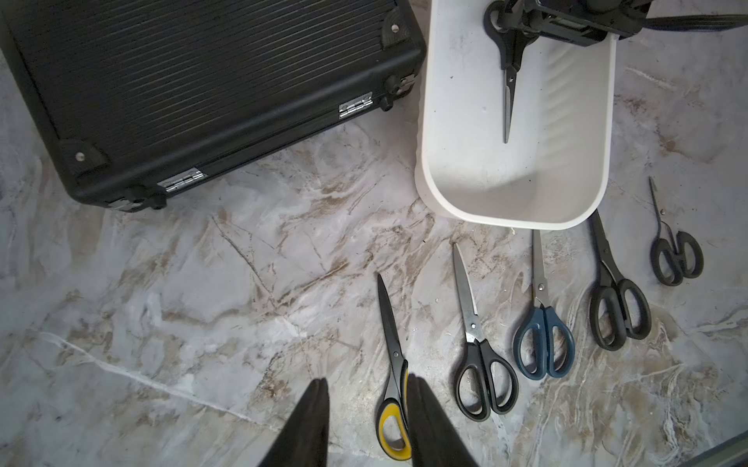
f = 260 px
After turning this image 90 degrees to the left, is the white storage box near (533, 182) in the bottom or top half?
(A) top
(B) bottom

A

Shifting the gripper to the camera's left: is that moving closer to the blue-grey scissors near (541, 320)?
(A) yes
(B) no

B

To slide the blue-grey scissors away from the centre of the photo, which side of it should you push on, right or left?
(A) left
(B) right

A

